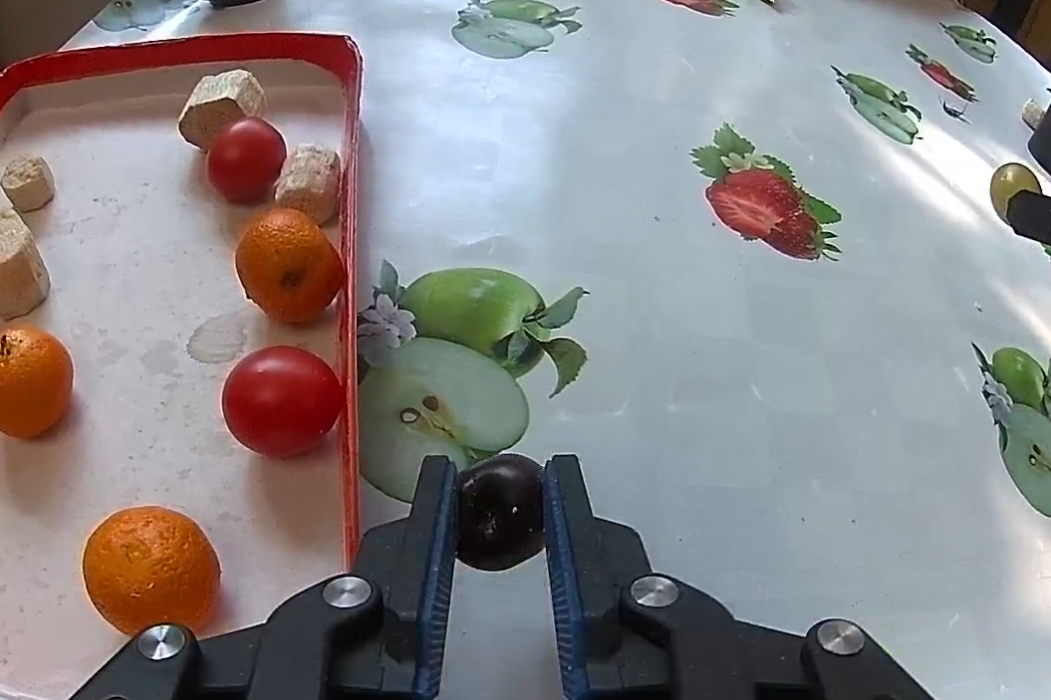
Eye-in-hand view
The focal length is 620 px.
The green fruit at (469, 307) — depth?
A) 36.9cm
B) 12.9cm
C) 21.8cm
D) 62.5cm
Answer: C) 21.8cm
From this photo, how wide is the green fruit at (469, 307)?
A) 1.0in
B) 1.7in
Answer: B) 1.7in
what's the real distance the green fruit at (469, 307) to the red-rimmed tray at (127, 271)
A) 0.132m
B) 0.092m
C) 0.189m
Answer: A) 0.132m
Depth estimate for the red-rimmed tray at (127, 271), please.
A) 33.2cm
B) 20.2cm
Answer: B) 20.2cm
